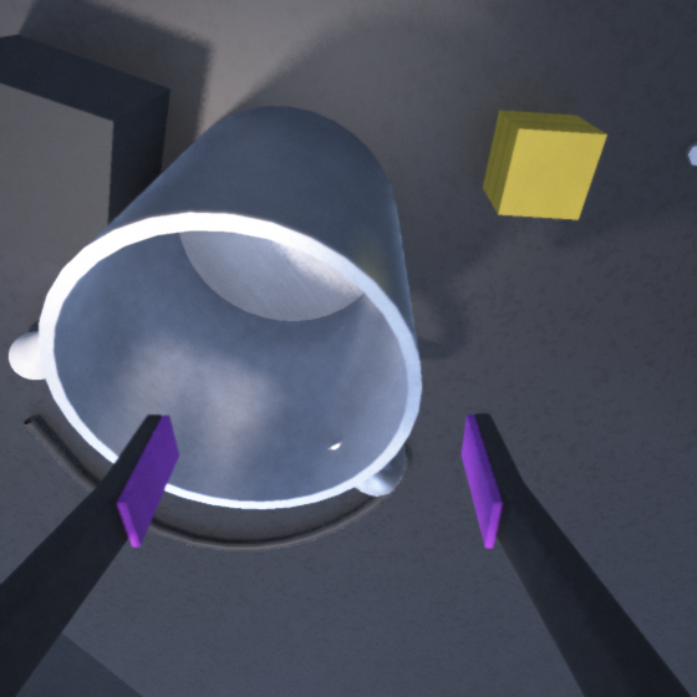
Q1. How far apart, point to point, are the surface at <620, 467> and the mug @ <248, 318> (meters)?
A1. 0.209

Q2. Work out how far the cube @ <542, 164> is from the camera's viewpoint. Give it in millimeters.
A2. 152

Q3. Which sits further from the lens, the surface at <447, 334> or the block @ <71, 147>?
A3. surface at <447, 334>

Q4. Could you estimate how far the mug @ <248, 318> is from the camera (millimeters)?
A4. 208

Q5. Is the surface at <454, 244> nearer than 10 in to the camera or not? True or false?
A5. true

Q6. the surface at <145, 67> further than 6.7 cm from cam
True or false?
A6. true

